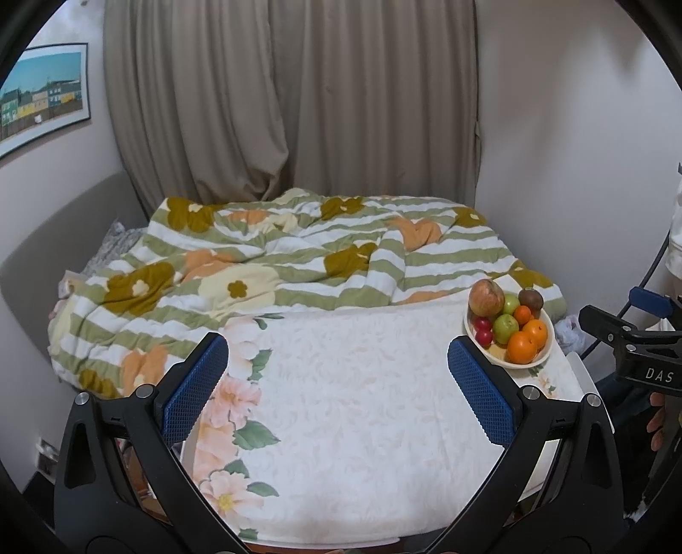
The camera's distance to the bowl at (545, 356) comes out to 32.6 cm.
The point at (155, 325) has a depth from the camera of 69.1 cm.
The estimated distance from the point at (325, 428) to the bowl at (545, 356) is 38.3 cm.
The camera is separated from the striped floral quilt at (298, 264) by 91.4 cm.
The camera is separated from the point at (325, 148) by 139.6 cm.
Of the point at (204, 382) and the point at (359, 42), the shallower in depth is the point at (204, 382).
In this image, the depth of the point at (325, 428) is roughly 31.5 cm.
